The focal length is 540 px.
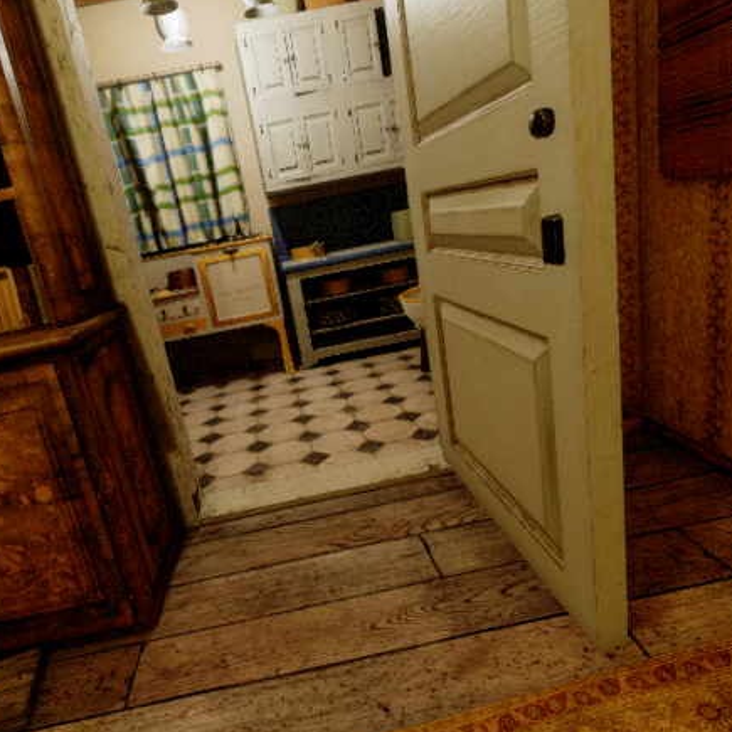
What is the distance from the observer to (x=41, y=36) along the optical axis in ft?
5.34

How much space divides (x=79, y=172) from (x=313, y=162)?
7.95ft

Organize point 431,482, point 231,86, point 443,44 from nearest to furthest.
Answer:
point 443,44, point 431,482, point 231,86

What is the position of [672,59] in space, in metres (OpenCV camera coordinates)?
(0.97, -0.99, 1.89)

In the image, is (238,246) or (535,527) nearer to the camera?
(535,527)

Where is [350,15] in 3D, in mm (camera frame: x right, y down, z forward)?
(-129, -2422, 3763)

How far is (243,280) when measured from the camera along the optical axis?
3895 mm

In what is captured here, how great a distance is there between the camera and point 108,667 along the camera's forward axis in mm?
1472

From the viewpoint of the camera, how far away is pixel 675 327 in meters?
2.17

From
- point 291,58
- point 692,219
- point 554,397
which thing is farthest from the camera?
point 291,58

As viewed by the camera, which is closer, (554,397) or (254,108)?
(554,397)

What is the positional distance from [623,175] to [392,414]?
1546 millimetres

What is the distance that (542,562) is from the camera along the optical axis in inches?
61.8

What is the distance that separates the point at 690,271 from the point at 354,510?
58.3 inches

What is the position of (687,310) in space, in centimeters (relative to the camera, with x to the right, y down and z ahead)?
(113, -20, 210)

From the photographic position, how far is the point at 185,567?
189cm

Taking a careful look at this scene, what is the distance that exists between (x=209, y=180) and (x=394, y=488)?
3136 millimetres

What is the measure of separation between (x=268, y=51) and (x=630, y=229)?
2790 millimetres

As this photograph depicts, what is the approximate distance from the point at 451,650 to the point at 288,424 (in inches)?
73.3

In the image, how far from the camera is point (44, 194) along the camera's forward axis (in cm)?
142

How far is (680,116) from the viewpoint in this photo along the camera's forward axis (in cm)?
191

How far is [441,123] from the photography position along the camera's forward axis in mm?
1678

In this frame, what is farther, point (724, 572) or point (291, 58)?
point (291, 58)
